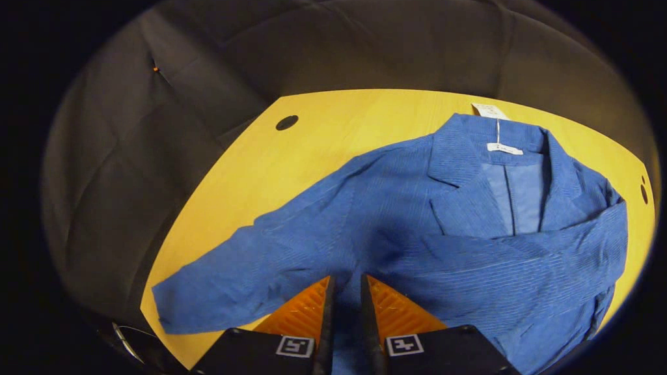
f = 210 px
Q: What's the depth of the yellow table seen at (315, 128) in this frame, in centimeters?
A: 35.8 cm
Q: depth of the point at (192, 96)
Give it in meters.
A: 0.395 m
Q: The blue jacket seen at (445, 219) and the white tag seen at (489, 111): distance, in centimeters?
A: 25.9 cm
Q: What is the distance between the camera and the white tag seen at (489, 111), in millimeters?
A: 258 mm
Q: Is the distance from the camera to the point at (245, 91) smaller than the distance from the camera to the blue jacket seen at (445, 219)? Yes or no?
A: no
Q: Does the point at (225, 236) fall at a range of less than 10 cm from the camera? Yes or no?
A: no
